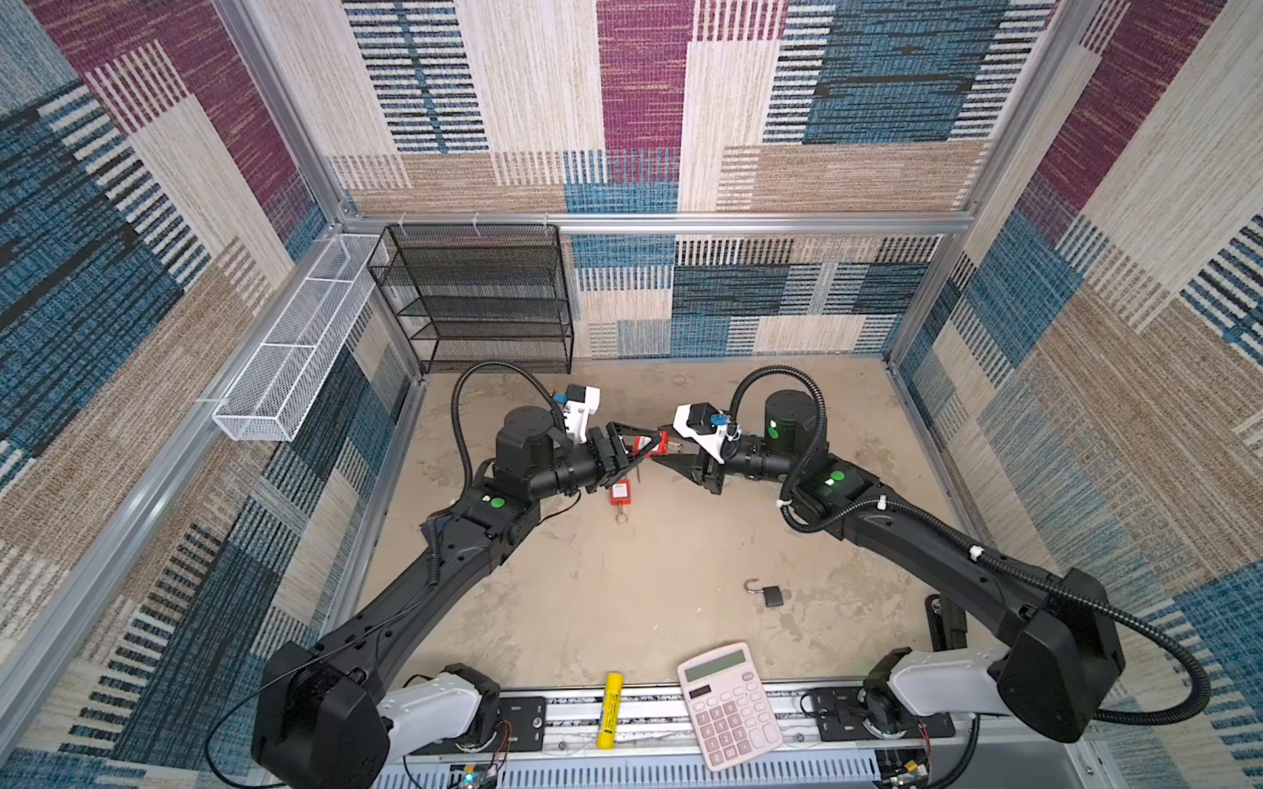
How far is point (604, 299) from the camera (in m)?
1.148
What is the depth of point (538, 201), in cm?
95.3
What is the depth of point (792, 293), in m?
1.159
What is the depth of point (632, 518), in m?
0.962
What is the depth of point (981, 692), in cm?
51.5
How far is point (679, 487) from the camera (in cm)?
101.6
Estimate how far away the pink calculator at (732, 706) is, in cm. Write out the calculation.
Edges: (694, 718), (769, 693)
Actual size ≈ 11.9 cm
Size in pixels = √((769 − 694)² + (718 − 693)²) = 79 px
Focal length ≈ 500 px
Depth = focal length × actual size ÷ size in pixels = 500 × 11.9 ÷ 79 = 75.3 cm
